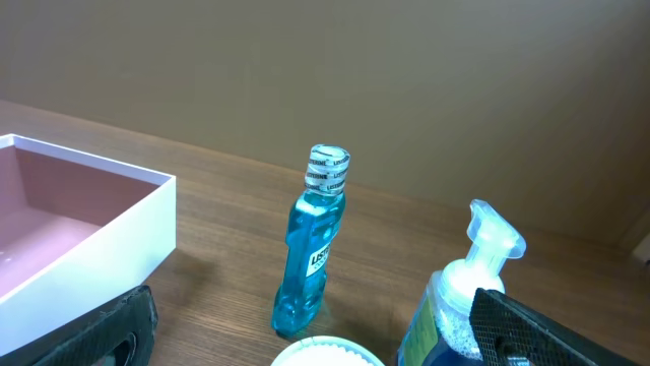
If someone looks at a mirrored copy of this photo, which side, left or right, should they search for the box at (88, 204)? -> Right.
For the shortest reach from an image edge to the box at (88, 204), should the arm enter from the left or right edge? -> Left.
